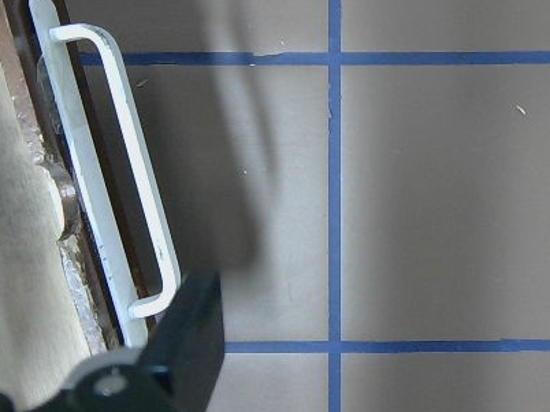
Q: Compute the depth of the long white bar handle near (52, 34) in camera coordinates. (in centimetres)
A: 34.4
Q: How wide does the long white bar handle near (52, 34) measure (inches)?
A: 1.6
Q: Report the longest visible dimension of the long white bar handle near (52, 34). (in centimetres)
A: 16.6
